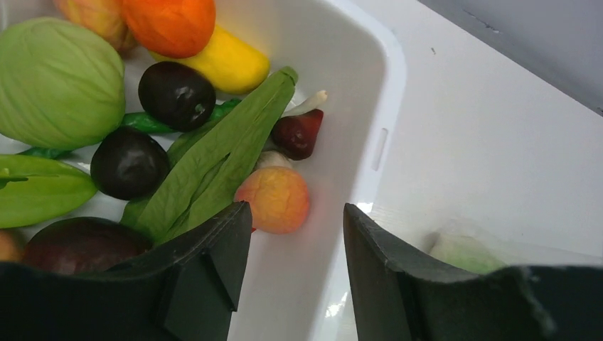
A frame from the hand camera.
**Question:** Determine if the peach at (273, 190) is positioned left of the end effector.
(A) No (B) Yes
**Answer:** (B) Yes

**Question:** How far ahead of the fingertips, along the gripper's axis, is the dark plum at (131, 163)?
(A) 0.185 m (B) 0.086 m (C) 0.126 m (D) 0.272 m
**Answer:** (B) 0.086 m

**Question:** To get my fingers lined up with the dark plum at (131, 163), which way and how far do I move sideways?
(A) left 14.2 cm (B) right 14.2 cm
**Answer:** (A) left 14.2 cm

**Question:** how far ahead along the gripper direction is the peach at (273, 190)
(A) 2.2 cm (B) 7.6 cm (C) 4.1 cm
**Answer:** (B) 7.6 cm

